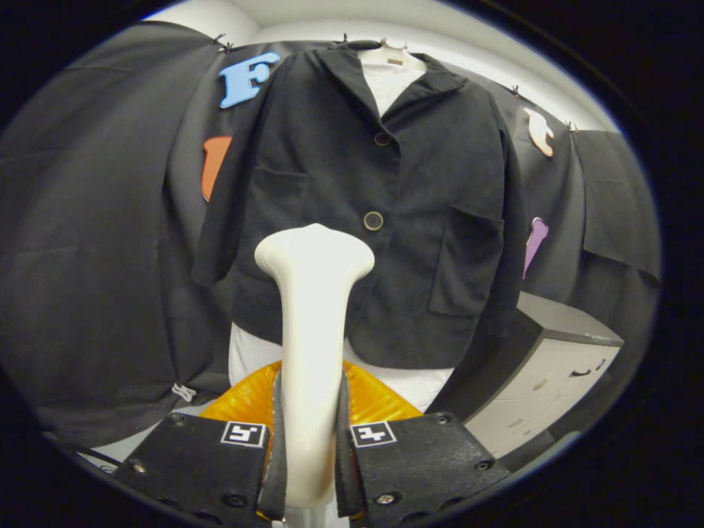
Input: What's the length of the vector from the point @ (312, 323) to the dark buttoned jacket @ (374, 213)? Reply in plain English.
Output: I'd say 7.4 in.
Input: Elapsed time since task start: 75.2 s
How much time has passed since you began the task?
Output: 75.2 seconds
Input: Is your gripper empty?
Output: No, it is holding a white object.
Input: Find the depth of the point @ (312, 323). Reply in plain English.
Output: It's roughly 4.7 in from the lens.
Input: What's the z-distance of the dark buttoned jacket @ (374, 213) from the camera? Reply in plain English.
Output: I'd estimate 10.7 in.
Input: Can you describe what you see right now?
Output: My gripper is holding a white, smooth object with a flared head in front of a dark buttoned jacket on a hanger, with black fabric and colourful letter shapes behind it.
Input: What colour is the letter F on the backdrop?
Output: Light blue
